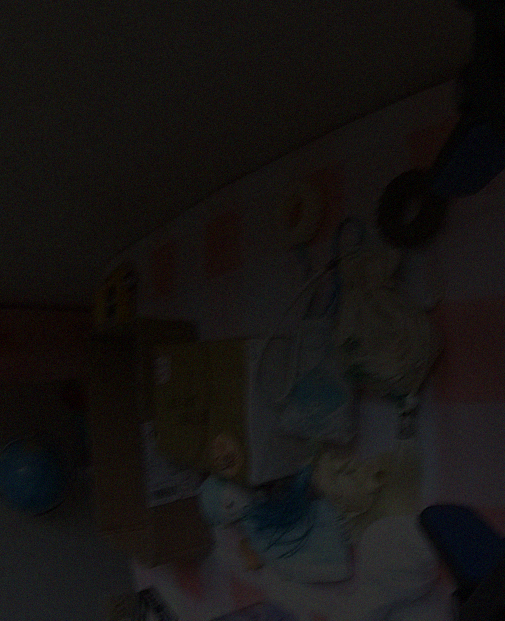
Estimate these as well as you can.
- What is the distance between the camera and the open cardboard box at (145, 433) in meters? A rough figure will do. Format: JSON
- {"estimate_m": 0.40}
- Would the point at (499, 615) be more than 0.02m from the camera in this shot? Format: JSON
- {"estimate": true}
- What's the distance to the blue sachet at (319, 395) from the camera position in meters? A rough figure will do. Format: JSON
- {"estimate_m": 0.30}
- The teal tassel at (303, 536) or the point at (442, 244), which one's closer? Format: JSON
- {"estimate": "point at (442, 244)"}
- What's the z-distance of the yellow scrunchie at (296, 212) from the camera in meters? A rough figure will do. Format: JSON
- {"estimate_m": 0.35}
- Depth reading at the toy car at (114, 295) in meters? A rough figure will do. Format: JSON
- {"estimate_m": 0.57}
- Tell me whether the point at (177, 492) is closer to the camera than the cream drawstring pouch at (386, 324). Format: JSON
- {"estimate": false}
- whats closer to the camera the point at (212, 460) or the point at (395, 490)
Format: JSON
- {"estimate": "point at (395, 490)"}
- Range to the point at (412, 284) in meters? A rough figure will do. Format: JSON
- {"estimate_m": 0.27}
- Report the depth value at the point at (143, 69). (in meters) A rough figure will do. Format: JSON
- {"estimate_m": 0.26}
